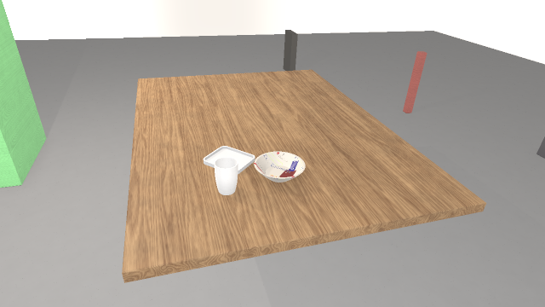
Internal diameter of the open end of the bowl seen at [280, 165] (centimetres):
12.4 cm
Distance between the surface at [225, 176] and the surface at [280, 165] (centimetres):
19.7 cm
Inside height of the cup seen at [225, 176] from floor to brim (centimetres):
7.4 cm
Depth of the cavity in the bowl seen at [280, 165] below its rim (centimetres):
2.7 cm
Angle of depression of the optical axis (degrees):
30°
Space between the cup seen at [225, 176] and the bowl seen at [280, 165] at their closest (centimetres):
5.5 cm
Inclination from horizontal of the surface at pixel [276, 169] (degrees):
2°
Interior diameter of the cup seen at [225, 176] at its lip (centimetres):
5.1 cm
